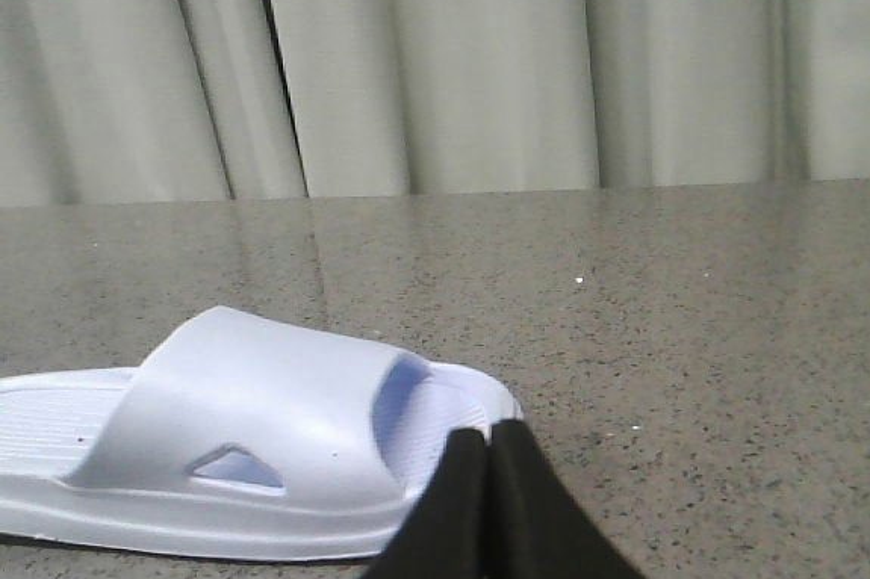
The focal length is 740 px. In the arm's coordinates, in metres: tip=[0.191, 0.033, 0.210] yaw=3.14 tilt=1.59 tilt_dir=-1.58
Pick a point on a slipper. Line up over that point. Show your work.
Slipper: at (256, 428)
Spot straight below the gripper: below the picture
Error right in the picture ≈ -0.079 m
Error up in the picture ≈ 0.109 m
Picture right, in the arm's axes = (cos(yaw), sin(yaw)) = (cos(3.14), sin(3.14)) = (-1.000, 0.002)
Picture up, in the arm's axes = (-sin(yaw), cos(yaw)) = (-0.002, -1.000)
Move = error right · picture right + error up · picture up = -0.079 · (-1.000, 0.002) + 0.109 · (-0.002, -1.000) = (0.079, -0.109) m
Goal = tip + move = (0.191, 0.033) + (0.079, -0.109) = (0.270, -0.076) m
Length of the move = √(0.079² + (-0.109)²) = 0.135 m
Lined up to begin with (within 0.02 m)? 0.135 ≥ 0.02, so no
